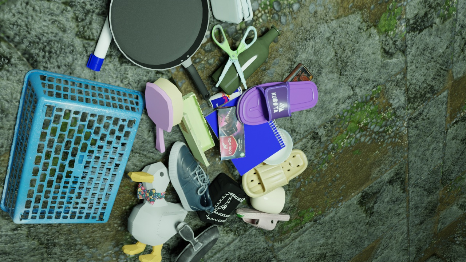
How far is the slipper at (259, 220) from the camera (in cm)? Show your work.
Opposite edges: (236, 212), (289, 220)
Actual size across the view ~ 19.0 cm
Apparent size = sqrt((289 - 236)**2 + (220 - 212)**2) = 54 px
Focal length ~ 330 px
Distance = focal length * actual size / apparent size = 330 * 19.0 / 54 = 116.1 cm
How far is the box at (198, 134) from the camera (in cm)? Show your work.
Opposite edges: (182, 99), (209, 164)
Actual size across the view ~ 18.9 cm
Apparent size = sqrt((209 - 182)**2 + (164 - 99)**2) = 70 px
Distance = focal length * actual size / apparent size = 330 * 18.9 / 70 = 89.1 cm
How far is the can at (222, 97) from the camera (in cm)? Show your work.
Opposite edges: (208, 104), (241, 88)
Actual size across the view ~ 9.8 cm
Apparent size = sqrt((241 - 208)**2 + (104 - 88)**2) = 37 px
Distance = focal length * actual size / apparent size = 330 * 9.8 / 37 = 87.4 cm
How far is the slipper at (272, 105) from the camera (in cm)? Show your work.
Opposite edges: (236, 111), (317, 89)
Actual size across the view ~ 23.1 cm
Apparent size = sqrt((317 - 236)**2 + (111 - 89)**2) = 84 px
Distance = focal length * actual size / apparent size = 330 * 23.1 / 84 = 90.8 cm
